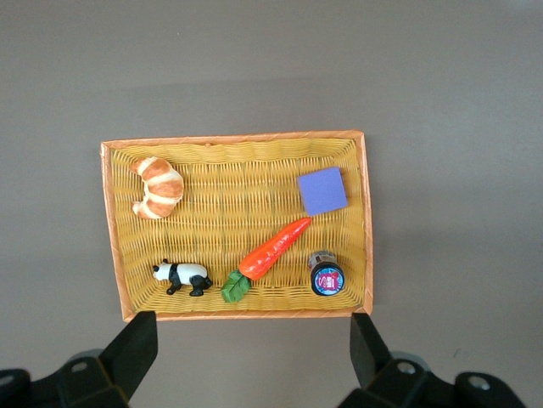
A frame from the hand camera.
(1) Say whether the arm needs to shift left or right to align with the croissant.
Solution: left
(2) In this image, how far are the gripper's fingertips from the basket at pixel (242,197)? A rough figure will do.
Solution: It's 0.40 m.
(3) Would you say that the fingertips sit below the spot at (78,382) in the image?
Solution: No.
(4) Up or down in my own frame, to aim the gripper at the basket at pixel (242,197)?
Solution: Move the gripper up.
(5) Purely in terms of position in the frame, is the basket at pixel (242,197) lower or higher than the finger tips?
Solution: The basket at pixel (242,197) is higher in the frame.
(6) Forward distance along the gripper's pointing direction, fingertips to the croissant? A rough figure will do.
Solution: About 0.35 m, forward only.
